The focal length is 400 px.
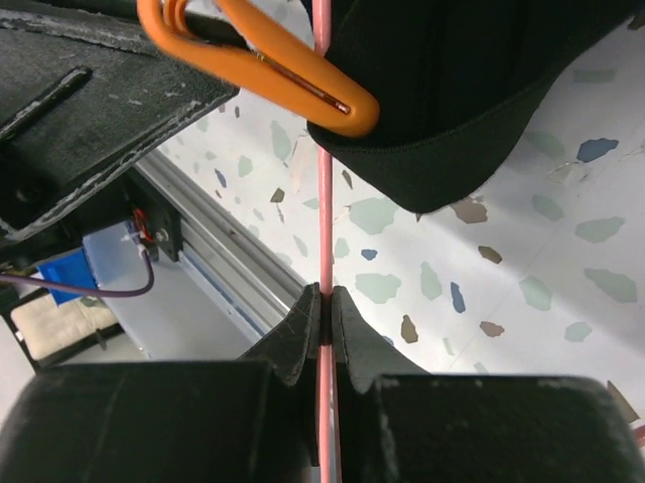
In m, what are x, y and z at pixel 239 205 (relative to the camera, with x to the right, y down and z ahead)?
(-0.067, -0.031, 0.292)

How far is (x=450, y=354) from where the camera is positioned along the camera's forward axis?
0.670 feet

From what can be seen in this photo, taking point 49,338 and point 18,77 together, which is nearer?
point 18,77

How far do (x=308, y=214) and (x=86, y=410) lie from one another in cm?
20.9

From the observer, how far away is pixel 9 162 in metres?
0.113

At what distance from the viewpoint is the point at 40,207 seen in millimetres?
116

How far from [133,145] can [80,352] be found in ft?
8.407

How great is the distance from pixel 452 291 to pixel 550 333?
4.4 centimetres

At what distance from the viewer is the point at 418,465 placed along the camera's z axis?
0.095 ft

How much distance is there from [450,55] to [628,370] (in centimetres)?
12.9

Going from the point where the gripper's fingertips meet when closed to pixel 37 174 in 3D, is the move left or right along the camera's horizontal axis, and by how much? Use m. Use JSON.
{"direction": "left", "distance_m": 0.084}

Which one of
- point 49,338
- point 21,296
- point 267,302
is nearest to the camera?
point 267,302

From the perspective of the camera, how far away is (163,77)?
0.098 meters

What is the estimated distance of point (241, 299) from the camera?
1.182 ft

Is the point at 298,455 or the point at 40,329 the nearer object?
the point at 298,455

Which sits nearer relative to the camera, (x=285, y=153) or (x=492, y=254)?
(x=492, y=254)

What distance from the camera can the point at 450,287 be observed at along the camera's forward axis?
18.6 cm

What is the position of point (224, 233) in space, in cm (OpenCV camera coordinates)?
(-9.1, -1.2, 33.8)

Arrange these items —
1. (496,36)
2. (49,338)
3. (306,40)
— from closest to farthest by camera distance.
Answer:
(496,36) < (306,40) < (49,338)

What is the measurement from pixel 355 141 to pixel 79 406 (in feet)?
0.285

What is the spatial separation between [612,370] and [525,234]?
0.061 m

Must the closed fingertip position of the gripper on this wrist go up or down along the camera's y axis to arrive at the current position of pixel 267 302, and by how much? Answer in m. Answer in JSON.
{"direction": "down", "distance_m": 0.027}

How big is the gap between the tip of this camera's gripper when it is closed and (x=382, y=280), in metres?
0.074

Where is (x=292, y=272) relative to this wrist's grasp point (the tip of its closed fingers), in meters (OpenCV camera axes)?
(-0.025, -0.001, 0.131)

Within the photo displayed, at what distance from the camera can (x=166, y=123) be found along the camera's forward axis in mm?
105

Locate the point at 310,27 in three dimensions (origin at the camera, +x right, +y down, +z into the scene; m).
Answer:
(-0.009, -0.099, 0.177)

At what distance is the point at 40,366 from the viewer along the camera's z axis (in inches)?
83.41
